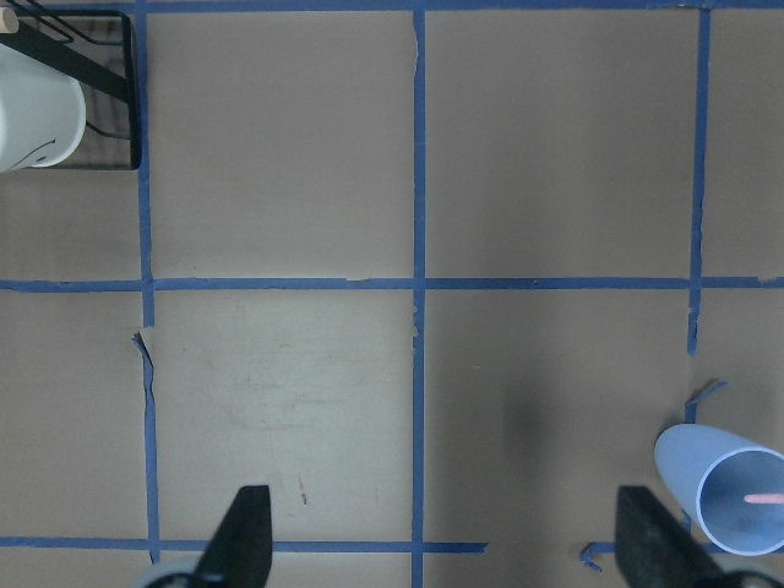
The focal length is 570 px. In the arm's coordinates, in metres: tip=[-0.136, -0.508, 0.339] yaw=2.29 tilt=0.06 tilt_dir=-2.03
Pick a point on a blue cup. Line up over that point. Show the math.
Blue cup: at (708, 466)
Spot straight below the gripper: (417, 339)
Gap right in the image ≈ 0.215 m
Gap up in the image ≈ -0.086 m
Image right, in the arm's axes = (cos(yaw), sin(yaw)) = (cos(2.29), sin(2.29)) = (-0.659, 0.752)
Image up, in the arm's axes = (-sin(yaw), cos(yaw)) = (-0.752, -0.659)
Move = gap right * image right + gap up * image up = 0.215 * (-0.659, 0.752) + (-0.086) * (-0.752, -0.659) = (-0.077, 0.218) m
Goal = tip + move = (-0.136, -0.508) + (-0.077, 0.218) = (-0.213, -0.290) m
Distance to move = sqrt((-0.077)^2 + 0.218^2) = 0.231 m
Lined up before moving (within 0.02 m)? 0.231 >= 0.02, so no
